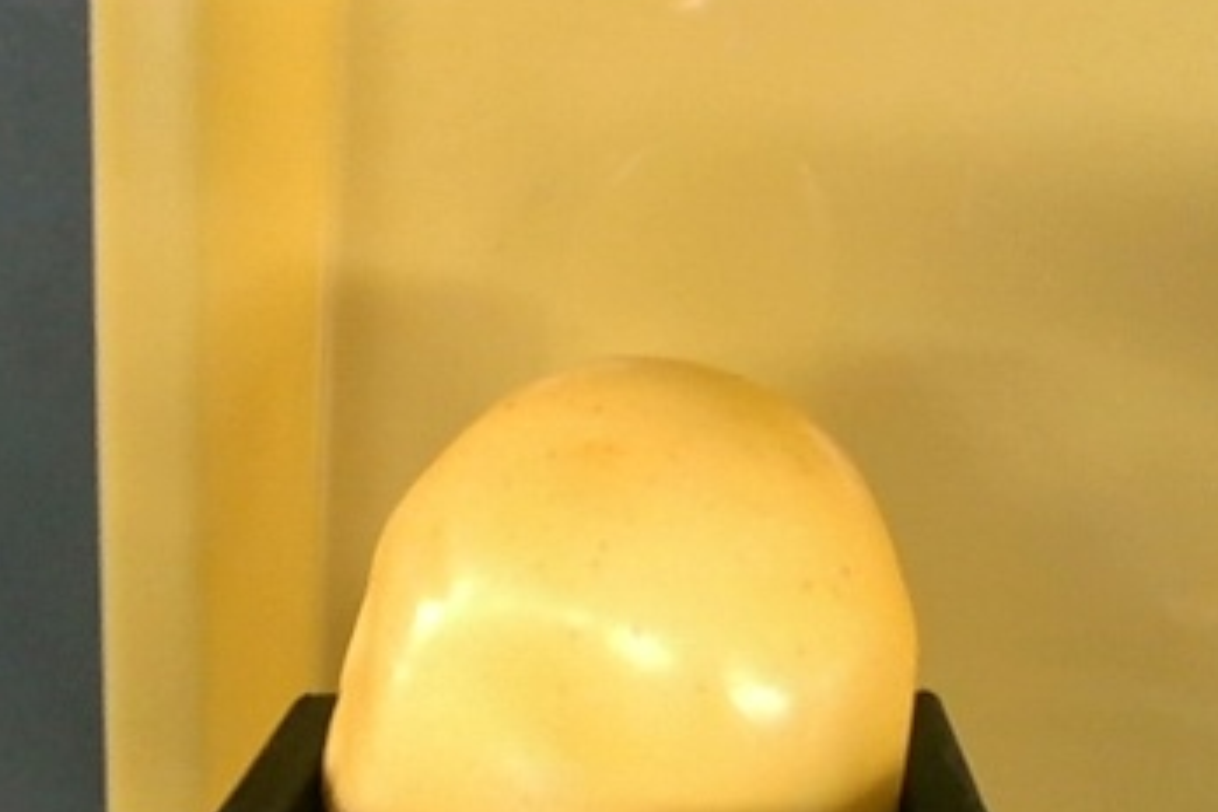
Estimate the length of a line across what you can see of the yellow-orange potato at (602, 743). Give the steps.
True span ≈ 5.6 cm
Endpoints: (327, 743), (908, 743)
Span in pixels = 908 - 327 = 581 px
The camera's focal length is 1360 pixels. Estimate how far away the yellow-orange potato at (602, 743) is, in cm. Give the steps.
Depth = focal length * true span / span in pixels = 1360 * 5.6 / 581 = 13.1 cm
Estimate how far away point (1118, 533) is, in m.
0.21
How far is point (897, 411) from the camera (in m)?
0.21
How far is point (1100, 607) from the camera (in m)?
0.22
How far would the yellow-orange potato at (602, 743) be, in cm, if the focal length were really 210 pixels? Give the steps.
Depth = focal length * true span / span in pixels = 210 * 5.6 / 581 = 2.0 cm
